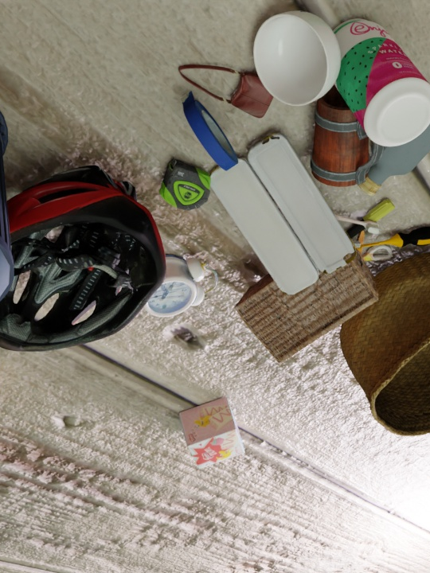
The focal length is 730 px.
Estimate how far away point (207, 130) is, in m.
0.88
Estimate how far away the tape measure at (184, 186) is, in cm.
96.8
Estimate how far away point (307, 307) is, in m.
1.06
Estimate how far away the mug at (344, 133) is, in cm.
95.3
